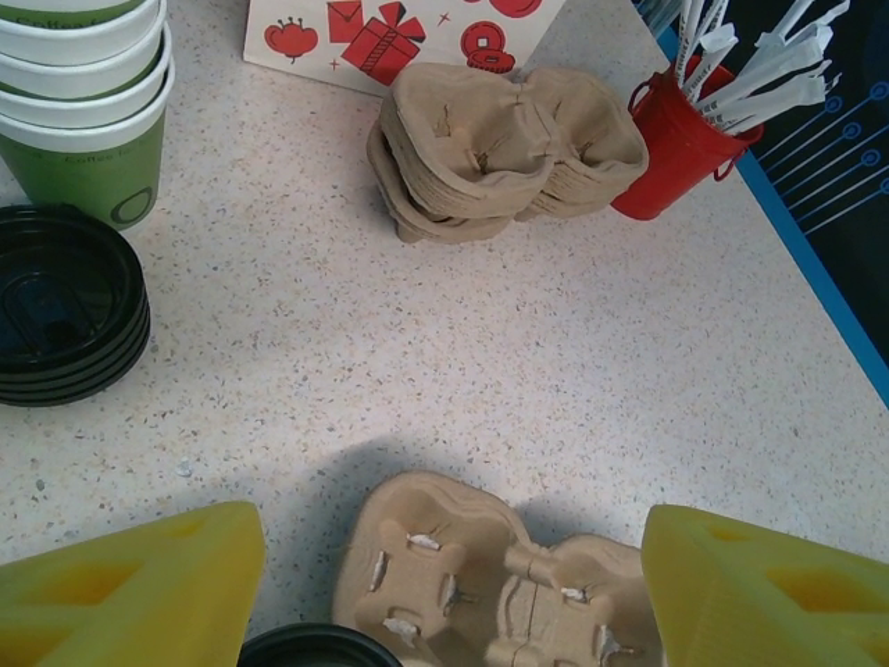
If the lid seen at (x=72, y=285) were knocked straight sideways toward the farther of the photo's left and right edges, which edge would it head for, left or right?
right
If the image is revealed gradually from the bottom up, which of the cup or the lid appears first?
the lid
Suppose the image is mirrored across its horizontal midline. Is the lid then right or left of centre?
left
